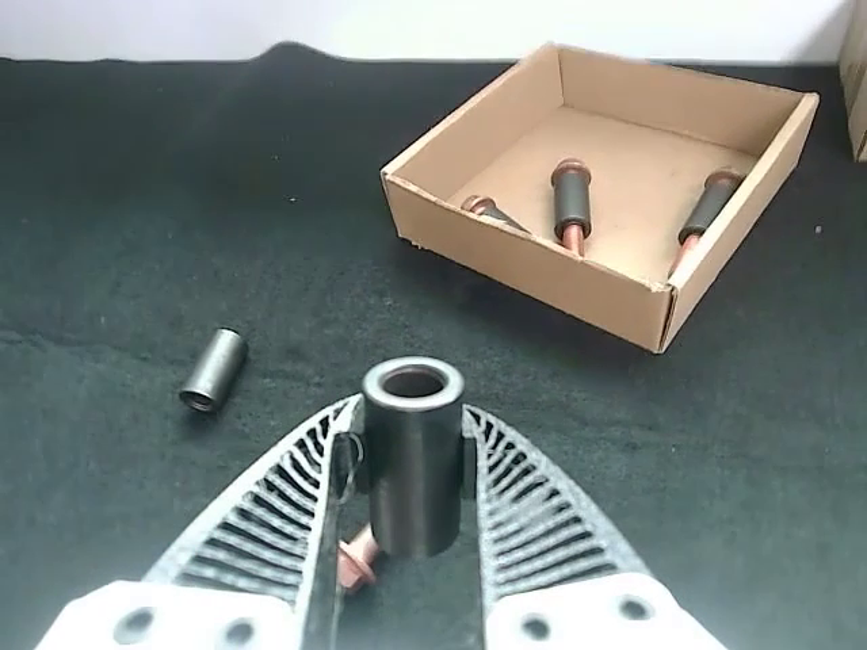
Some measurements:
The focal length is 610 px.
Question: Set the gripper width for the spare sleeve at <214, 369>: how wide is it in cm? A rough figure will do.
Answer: 2

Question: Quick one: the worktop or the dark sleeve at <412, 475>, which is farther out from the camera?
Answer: worktop

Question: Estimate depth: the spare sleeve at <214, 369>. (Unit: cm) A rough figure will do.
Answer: 29

